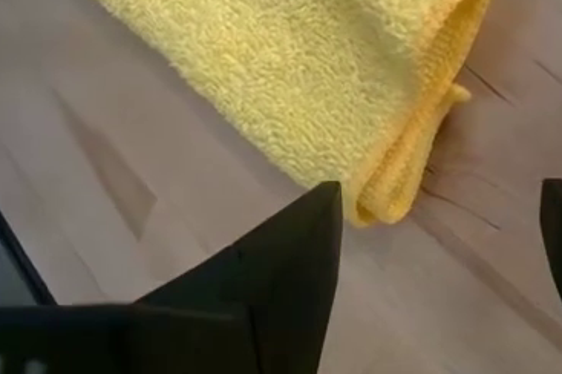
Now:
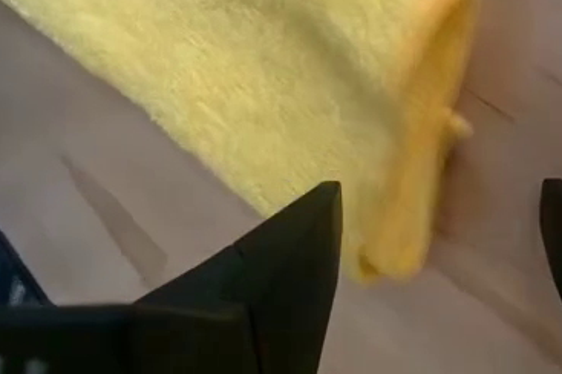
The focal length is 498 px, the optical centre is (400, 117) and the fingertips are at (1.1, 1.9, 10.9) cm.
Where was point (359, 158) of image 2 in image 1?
[372, 115]
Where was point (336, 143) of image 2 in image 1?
[352, 101]
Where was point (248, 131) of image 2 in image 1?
[270, 84]
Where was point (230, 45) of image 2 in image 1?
[262, 6]
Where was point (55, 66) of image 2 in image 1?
[71, 8]
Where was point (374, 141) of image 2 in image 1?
[389, 102]
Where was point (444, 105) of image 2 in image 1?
[449, 79]
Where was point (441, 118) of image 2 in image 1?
[445, 89]
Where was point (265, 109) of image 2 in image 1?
[289, 66]
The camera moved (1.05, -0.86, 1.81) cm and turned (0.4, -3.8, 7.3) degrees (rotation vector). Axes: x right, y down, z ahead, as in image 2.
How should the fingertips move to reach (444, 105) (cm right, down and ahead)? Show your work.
Match in image 1: (449, 79)
Lens distortion: small
With the camera's turn undone = (449, 79) rotated by (-0.4, 3.8, -7.3) degrees = (477, 74)
Disparity in x = 477 − 444 = 33 px
Pixels from centre = 477 − 400 = 77 px
Depth = (focal length × move right − pixels from centre × move ahead) / disparity = (498 × 1.05 − 77 × 1.81) / 33 = (522.9 − 139.37) / 33 = 383.53 / 33 = 11.6 cm
Right of the camera = (x − centre x) × depth / focal length = (444 − 400) × 11.6 / 498 = 1.0 cm
Down from the camera = (y − centre y) × depth / focal length = (105 − 117) × 11.6 / 498 = -0.3 cm
From the fingertips = (right, down, depth) − fingertips = (1.0, -0.3, 11.6) − (1.1, 1.9, 10.9) = (-0.1, -2.2, 0.7) cm
Between the fingers? maybe
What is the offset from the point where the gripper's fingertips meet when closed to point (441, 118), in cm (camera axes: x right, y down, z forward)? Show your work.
Match in image 1: (445, 89)
Lens distortion: small
With the camera's turn undone = (445, 89) rotated by (-0.4, 3.8, -7.3) degrees = (475, 85)
Disparity in x = 475 − 441 = 34 px
Pixels from centre = 475 − 400 = 75 px
Depth = (focal length × move right − pixels from centre × move ahead) / disparity = (498 × 1.05 − 75 × 1.81) / 34 = (522.9 − 135.75) / 34 = 387.15 / 34 = 11.4 cm
Right of the camera = (x − centre x) × depth / focal length = (441 − 400) × 11.4 / 498 = 0.9 cm
Down from the camera = (y − centre y) × depth / focal length = (118 − 117) × 11.4 / 498 = 0.0 cm
From the fingertips = (right, down, depth) − fingertips = (0.9, 0.0, 11.4) − (1.1, 1.9, 10.9) = (-0.2, -1.9, 0.5) cm
Between the fingers? maybe
